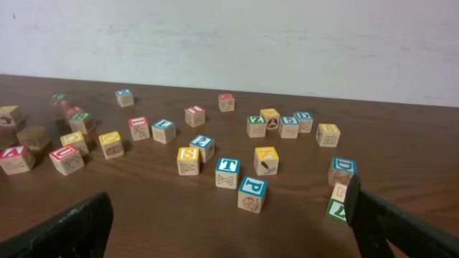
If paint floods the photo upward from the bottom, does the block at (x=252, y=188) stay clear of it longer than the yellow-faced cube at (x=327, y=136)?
No
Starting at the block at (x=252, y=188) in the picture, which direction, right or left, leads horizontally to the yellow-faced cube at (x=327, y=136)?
Right
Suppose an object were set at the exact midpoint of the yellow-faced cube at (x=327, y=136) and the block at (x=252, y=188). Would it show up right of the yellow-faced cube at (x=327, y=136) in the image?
No
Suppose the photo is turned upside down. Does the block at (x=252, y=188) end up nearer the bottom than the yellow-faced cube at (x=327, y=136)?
No
